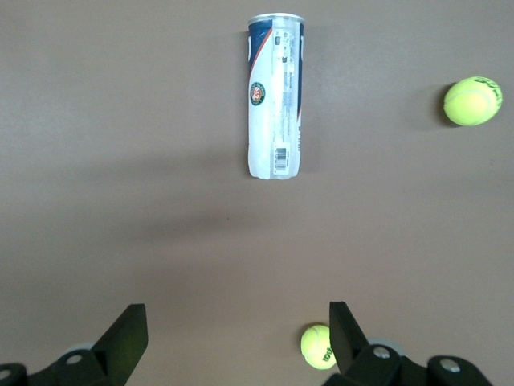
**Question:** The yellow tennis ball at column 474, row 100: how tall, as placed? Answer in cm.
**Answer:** It stands 5.8 cm high.

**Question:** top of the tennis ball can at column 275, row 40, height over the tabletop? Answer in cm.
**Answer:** It reaches 7.4 cm.

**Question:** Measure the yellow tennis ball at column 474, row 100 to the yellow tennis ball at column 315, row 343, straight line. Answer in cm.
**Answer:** Around 43.5 cm, point to point.

